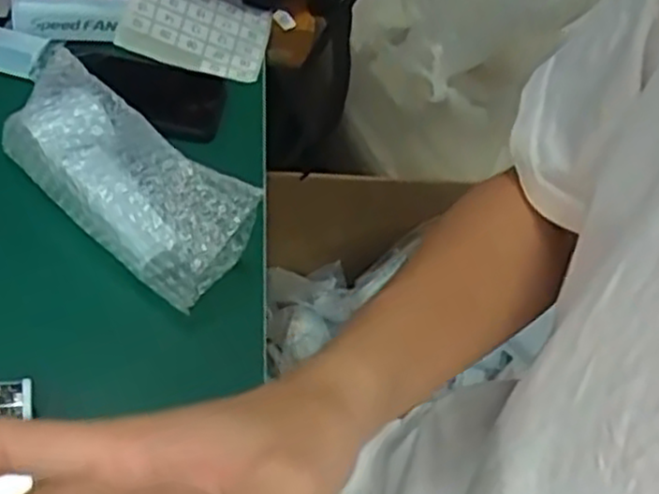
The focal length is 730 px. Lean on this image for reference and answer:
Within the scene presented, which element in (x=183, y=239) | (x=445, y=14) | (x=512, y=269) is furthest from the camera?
(x=445, y=14)

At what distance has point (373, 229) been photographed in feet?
3.843

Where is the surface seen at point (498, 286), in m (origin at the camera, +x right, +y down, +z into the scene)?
(0.079, 0.022, 0.382)

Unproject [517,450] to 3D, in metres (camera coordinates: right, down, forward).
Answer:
(0.080, 0.091, 0.335)

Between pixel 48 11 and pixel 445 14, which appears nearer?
pixel 48 11

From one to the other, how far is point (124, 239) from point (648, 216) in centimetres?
31.8

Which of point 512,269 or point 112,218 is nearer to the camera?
point 512,269

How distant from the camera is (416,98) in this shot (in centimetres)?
124.2

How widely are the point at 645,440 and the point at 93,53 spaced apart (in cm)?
55.0

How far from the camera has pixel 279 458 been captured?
0.212 m

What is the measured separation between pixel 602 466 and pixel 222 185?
0.281 m

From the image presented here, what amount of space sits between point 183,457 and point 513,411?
18.3cm

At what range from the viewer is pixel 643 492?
0.266 metres

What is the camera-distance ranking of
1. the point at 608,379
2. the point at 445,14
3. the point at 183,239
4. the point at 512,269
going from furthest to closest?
1. the point at 445,14
2. the point at 183,239
3. the point at 512,269
4. the point at 608,379

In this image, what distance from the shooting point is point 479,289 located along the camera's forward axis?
37.2 centimetres

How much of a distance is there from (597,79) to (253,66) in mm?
366

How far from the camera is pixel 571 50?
1.393 feet

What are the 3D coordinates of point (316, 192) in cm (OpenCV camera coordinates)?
(-2.4, -7.1, 103.4)

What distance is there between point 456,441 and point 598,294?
0.197 m

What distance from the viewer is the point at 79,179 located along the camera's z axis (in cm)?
48.3

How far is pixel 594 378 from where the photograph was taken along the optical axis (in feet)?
0.971

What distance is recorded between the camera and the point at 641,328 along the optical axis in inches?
10.94
